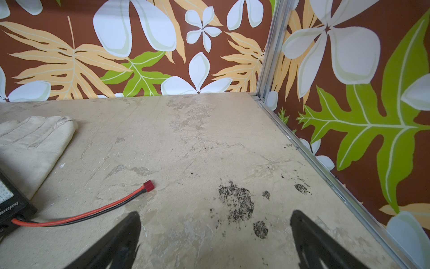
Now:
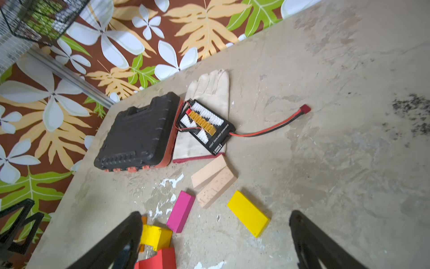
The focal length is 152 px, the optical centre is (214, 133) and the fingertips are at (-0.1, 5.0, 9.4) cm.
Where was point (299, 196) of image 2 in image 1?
out of view
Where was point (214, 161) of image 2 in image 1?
out of view
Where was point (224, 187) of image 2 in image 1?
out of view
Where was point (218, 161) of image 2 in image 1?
out of view
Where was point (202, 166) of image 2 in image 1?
out of view
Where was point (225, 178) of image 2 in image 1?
out of view
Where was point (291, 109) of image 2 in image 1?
[136, 184]
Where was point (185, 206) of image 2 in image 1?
out of view
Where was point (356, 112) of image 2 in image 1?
[193, 195]
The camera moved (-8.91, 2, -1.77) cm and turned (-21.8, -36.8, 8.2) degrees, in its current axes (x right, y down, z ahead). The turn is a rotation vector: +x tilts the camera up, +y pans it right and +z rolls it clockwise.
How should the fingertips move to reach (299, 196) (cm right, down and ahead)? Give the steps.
Same point in image 1: out of view, so can't triangulate
Depth by eye ~ 20.7 cm
Right of the camera ~ 11.7 cm
Down from the camera ~ 8.1 cm
From the fingertips = (right, down, depth) - fingertips = (11.7, 8.1, 20.7) - (-0.1, 5.0, 9.4) = (11.8, 3.1, 11.3) cm
Between the fingers? no
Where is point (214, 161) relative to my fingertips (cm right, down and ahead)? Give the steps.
Same point in image 1: out of view, so can't triangulate
Depth by eye ~ 28.6 cm
Right of the camera ~ -0.1 cm
Down from the camera ~ 5.0 cm
From the fingertips = (right, down, depth) - fingertips = (-0.1, 5.0, 28.6) - (-0.1, 5.0, 9.4) = (0.0, 0.0, 19.2) cm
Between the fingers? no
